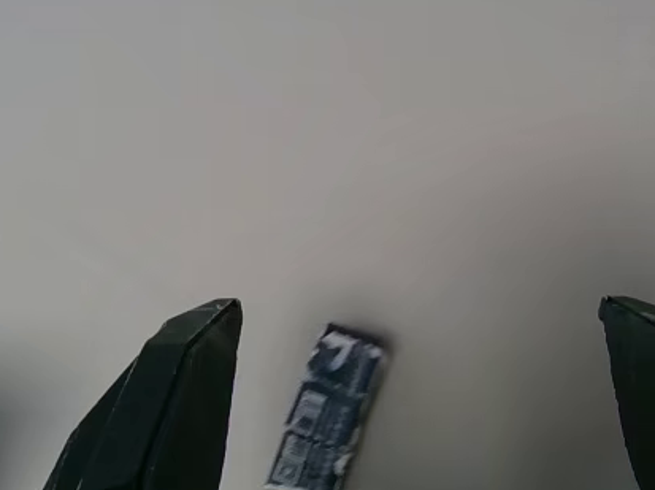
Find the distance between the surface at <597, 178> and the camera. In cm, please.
Somewhere near 17.4cm.
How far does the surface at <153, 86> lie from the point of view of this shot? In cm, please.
Somewhere near 21.3cm.
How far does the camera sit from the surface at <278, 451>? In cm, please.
About 16.3cm.
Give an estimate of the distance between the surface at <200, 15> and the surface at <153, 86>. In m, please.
Around 0.031m, point to point.
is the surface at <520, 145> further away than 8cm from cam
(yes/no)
yes
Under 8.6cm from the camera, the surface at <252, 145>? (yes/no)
no
